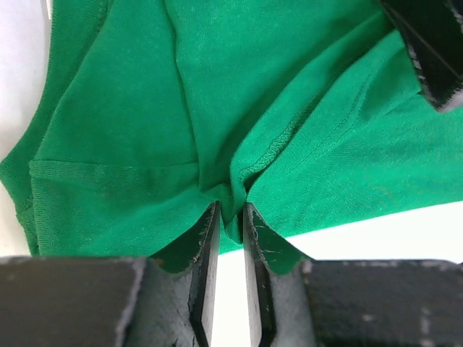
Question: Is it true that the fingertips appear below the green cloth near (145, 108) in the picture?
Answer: Yes.

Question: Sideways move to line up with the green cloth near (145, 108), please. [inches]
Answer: 1.6 inches to the left.

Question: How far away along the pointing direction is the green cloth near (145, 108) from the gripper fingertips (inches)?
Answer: About 1.2 inches, forward only.

